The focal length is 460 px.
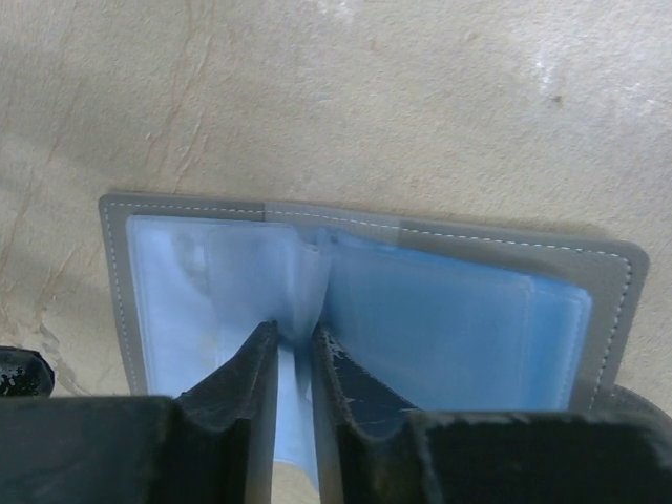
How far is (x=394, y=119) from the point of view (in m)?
0.125

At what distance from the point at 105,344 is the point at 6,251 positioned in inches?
2.11

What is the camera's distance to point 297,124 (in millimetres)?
131

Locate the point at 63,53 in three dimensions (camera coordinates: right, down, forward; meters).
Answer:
(-0.086, -0.063, 0.137)

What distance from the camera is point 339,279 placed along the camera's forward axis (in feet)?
0.468

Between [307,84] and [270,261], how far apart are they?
5.4cm

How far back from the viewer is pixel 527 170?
0.123 meters

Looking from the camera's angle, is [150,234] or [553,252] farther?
[150,234]

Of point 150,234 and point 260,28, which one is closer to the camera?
point 260,28

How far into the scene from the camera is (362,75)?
123 mm

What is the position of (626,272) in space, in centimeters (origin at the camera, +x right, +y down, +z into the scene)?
(7.7, 0.6, 12.6)

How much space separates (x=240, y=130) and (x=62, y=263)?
0.302 ft

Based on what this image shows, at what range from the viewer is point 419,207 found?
0.433 feet

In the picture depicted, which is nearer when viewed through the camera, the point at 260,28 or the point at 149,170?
the point at 260,28

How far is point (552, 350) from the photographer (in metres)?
0.135

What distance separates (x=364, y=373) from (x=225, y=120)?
0.277 ft

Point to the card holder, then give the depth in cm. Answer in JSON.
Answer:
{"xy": [478, 315], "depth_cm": 13.6}

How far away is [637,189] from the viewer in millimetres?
120
